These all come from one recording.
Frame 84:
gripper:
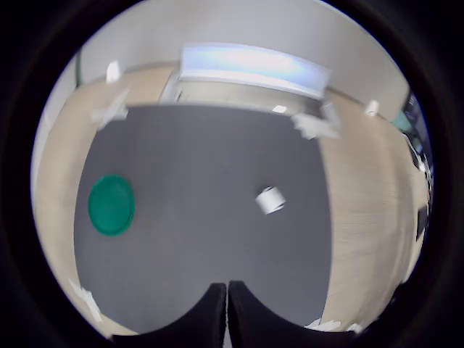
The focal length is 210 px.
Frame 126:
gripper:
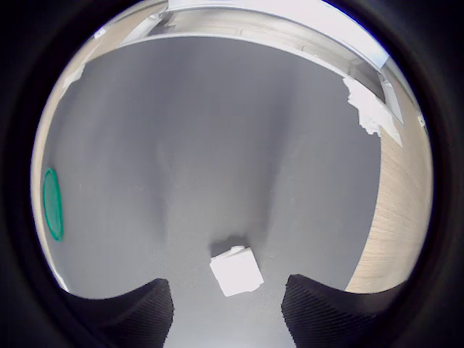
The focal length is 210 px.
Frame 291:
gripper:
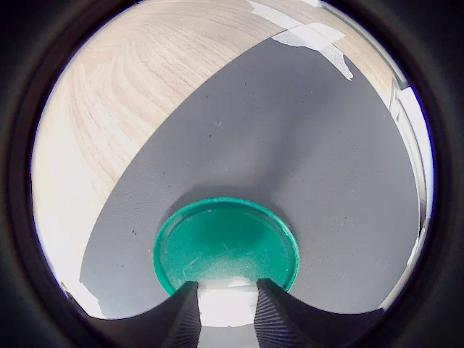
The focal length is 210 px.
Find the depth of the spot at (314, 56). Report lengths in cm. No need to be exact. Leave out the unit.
11
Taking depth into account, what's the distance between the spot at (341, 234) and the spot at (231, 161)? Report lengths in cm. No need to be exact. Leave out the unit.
9
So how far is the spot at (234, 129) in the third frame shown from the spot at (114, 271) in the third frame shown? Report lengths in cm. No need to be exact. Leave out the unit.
13
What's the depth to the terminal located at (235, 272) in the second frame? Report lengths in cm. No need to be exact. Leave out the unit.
10
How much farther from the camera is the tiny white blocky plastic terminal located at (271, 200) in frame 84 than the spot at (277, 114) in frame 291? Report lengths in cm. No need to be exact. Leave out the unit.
14
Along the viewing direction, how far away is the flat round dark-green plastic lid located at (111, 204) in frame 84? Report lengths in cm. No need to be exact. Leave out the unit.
22
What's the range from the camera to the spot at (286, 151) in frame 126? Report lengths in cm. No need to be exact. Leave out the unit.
11
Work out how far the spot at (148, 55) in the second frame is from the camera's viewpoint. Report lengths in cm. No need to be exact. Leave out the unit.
11
